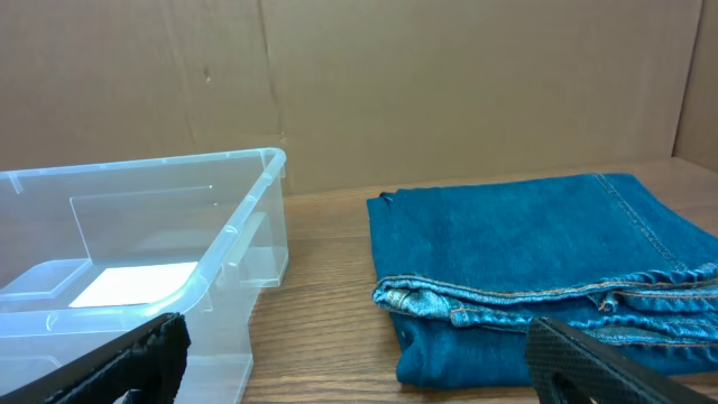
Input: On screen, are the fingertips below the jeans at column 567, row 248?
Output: Yes
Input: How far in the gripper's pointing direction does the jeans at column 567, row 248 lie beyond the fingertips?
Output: Approx. 21.4 cm
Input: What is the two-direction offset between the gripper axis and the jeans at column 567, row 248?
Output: Right by 19.3 cm; down by 10.7 cm
